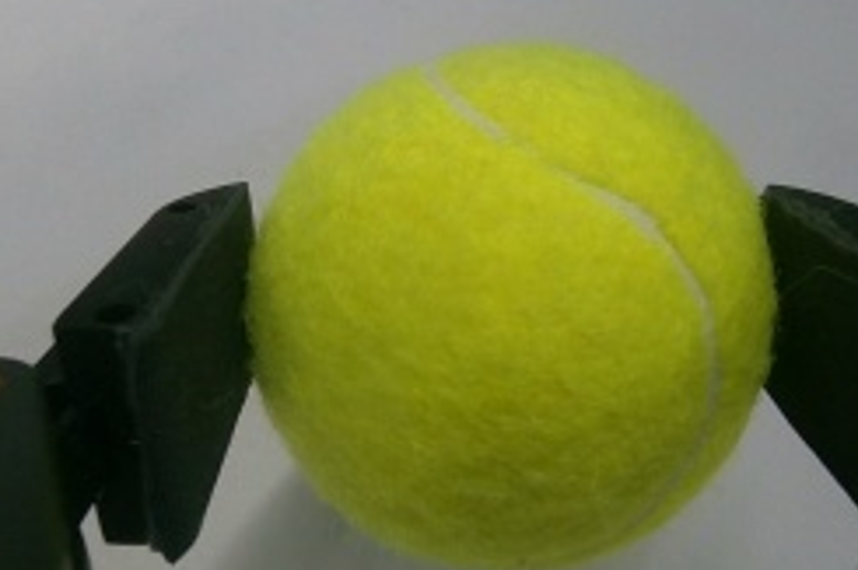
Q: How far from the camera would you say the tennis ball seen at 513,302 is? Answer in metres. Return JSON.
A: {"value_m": 0.081}
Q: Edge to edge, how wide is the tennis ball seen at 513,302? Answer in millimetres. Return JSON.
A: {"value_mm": 67}
